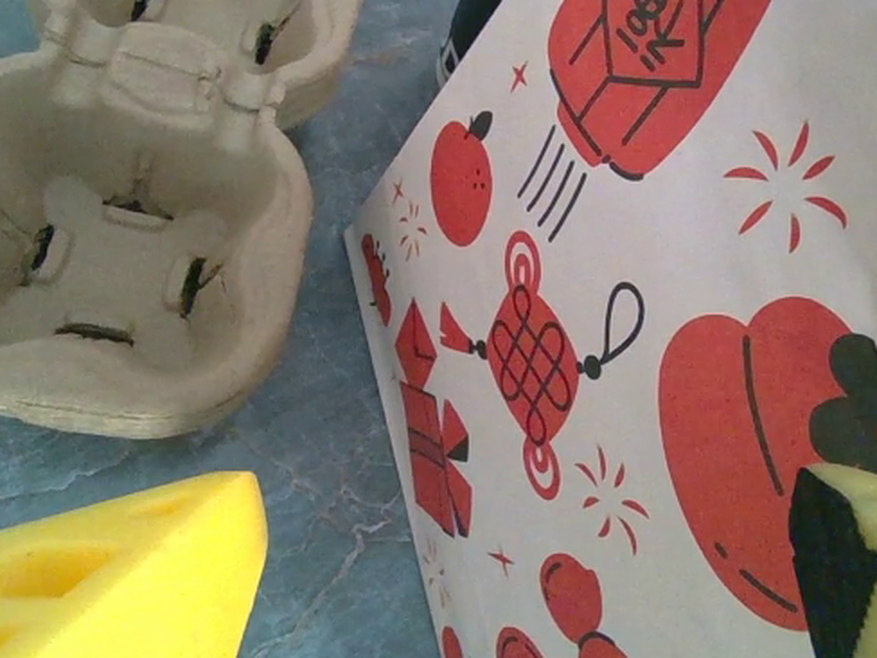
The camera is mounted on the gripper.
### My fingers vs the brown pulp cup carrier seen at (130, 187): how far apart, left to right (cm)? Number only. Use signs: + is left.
13.2

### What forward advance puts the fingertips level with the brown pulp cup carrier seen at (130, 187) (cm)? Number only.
14.8

